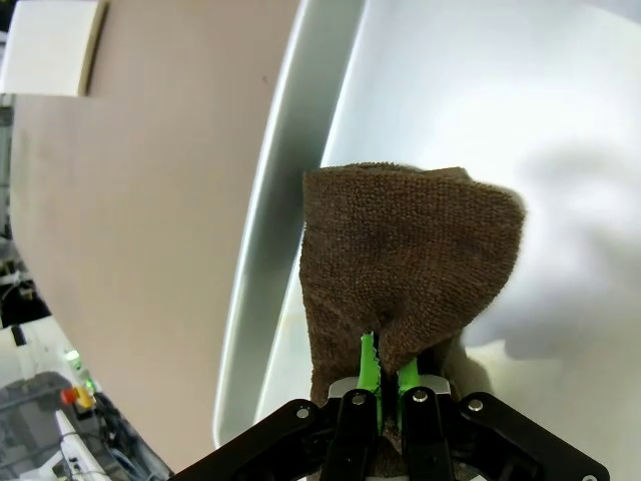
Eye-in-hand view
The distance separating the cloth at (402, 250) and pixel (175, 125) is roughly 17.6 cm.
In camera coordinates, the cloth at (402, 250) has a depth of 12.4 cm.
Seen from the camera, pixel (128, 455) lies further off than pixel (234, 311) by about 55.5 cm.
The depth of pixel (200, 371) is 24.4 cm.
From the viewpoint of this photo, pixel (607, 336) is 10.6 cm away.
Of pixel (464, 84) and pixel (283, 117), the more remote from the camera is pixel (283, 117).
Along the camera's viewing axis, pixel (175, 125) is 22.0 cm out.
Between pixel (464, 84) and pixel (128, 455), the distance is 98.5 cm.
